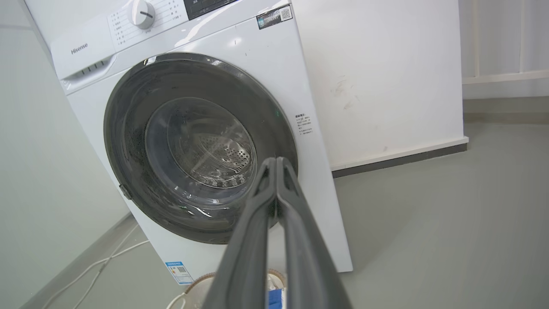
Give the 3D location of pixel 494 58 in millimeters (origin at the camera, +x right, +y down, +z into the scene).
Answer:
(1307, -549, 1175)

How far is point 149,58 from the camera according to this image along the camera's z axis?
0.421 m

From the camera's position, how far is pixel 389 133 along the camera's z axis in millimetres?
1028

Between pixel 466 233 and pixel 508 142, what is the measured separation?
2.182 ft

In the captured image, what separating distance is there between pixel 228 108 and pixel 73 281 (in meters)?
1.275

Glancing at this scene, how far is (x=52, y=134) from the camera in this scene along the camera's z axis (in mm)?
1029

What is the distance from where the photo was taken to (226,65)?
396 millimetres

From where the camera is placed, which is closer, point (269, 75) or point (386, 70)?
point (269, 75)

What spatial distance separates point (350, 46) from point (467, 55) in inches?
32.35

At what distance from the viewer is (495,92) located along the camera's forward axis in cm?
123.5

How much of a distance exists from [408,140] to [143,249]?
56.88 inches

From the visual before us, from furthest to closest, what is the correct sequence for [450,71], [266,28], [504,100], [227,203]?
[504,100]
[450,71]
[227,203]
[266,28]

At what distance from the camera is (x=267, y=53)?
0.416 metres

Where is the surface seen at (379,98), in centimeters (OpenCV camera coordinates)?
(49.3, -24.9, 97.4)

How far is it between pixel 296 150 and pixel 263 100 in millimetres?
119

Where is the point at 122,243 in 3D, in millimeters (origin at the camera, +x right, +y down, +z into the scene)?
(-863, 527, 1185)

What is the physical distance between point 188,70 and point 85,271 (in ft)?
4.216

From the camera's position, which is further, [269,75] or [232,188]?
[232,188]

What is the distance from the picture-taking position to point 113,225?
1252mm

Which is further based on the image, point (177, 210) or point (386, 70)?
point (386, 70)

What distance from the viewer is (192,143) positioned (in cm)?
56.2

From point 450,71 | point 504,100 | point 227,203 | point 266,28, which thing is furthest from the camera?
point 504,100

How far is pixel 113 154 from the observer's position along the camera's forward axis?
0.525m
